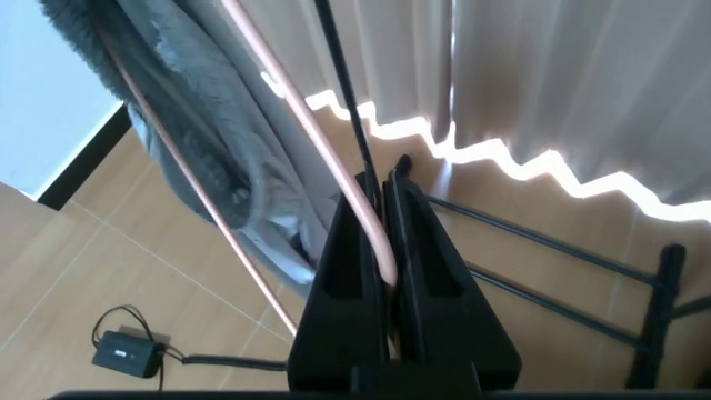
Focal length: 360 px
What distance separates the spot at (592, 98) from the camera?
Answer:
Somewhere near 75.9 centimetres.
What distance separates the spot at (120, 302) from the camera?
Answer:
Somewhere near 123.0 centimetres.
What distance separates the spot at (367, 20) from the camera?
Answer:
Somewhere near 86.9 centimetres.
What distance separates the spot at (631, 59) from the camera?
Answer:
Somewhere near 64.3 centimetres.
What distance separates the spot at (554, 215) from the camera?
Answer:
Somewhere near 99.8 centimetres.
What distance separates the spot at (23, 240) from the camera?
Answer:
Somewhere near 146.9 centimetres.
